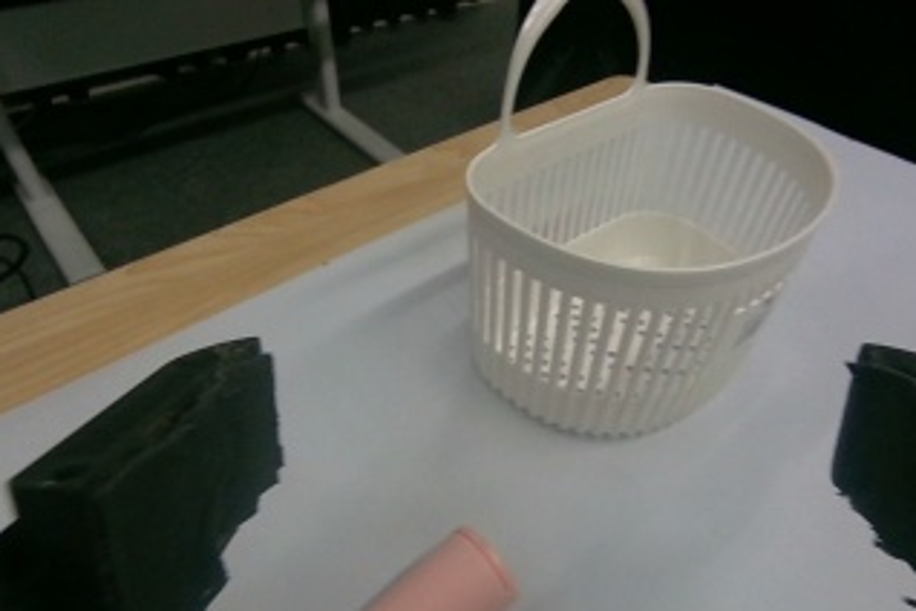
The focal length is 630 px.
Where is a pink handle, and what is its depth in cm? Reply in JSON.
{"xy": [456, 589], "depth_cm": 19.1}
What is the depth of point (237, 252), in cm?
38.9
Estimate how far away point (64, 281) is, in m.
1.284
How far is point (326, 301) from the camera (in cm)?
33.1
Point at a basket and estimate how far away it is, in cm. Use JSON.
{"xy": [646, 206], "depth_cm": 34.1}
